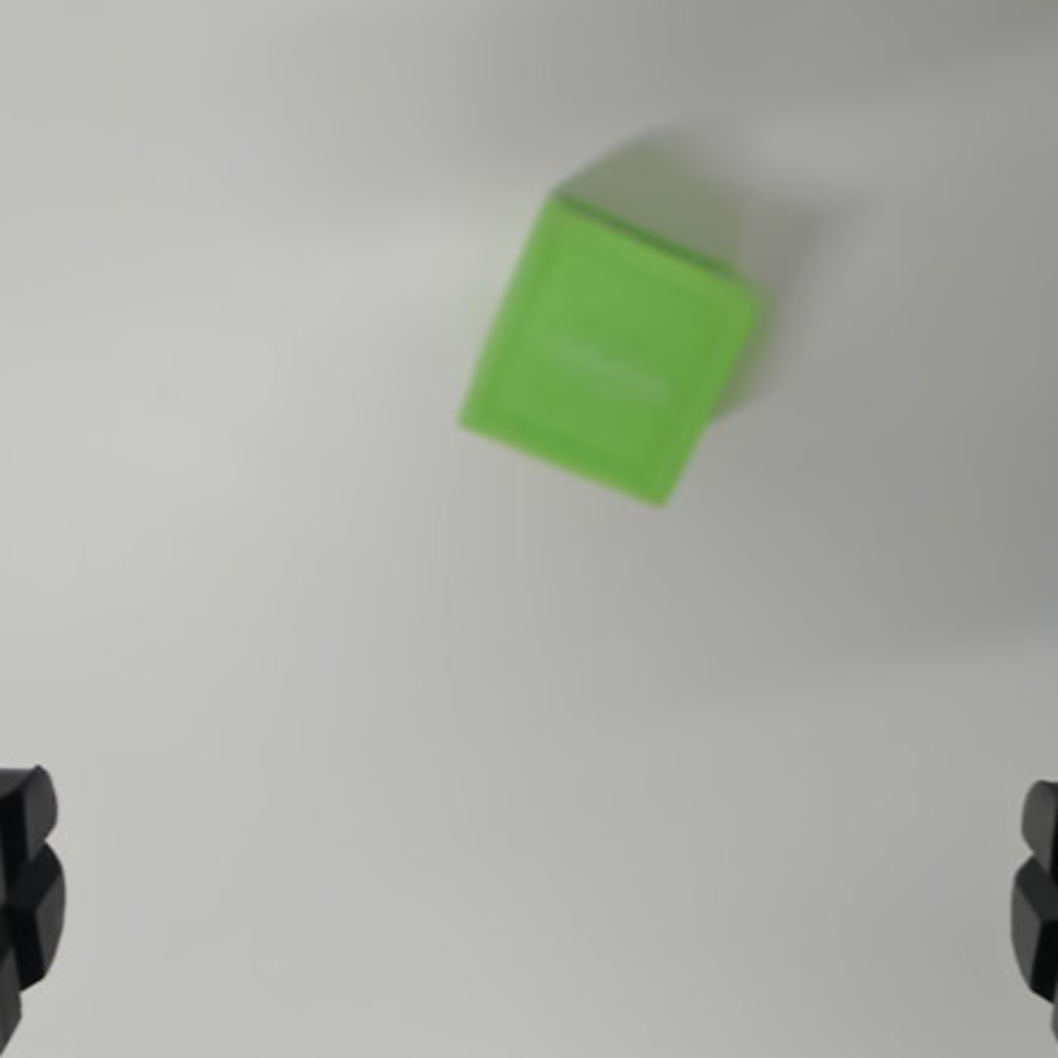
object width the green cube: 5.4 centimeters
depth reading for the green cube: 27.5 centimeters
